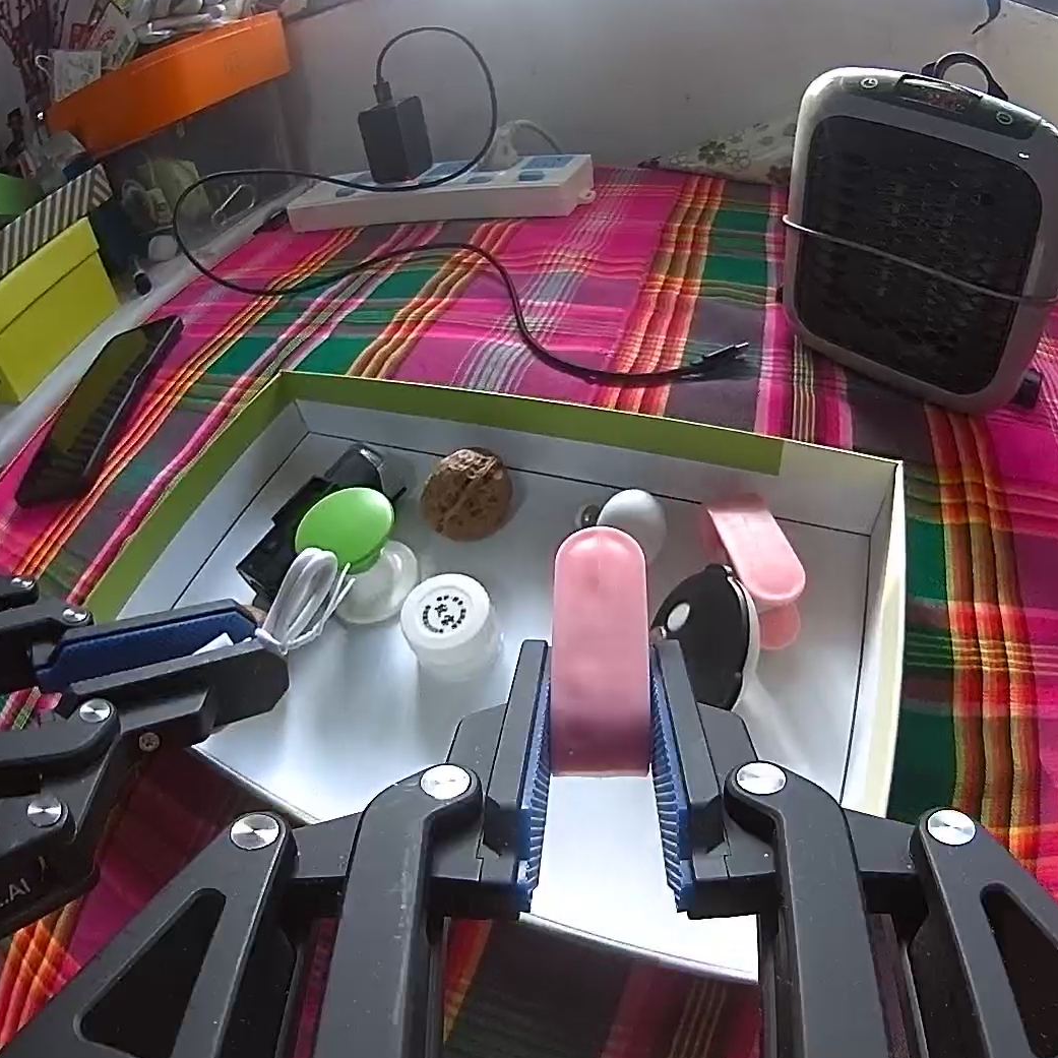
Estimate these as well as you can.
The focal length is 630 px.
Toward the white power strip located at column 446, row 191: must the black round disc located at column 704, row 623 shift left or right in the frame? left
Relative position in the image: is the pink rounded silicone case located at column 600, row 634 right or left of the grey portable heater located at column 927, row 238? left
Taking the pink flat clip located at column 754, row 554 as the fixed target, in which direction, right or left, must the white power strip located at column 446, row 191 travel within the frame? right
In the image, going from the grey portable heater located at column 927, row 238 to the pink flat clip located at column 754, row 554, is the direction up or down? down
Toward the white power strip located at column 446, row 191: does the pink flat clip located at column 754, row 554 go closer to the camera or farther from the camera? farther
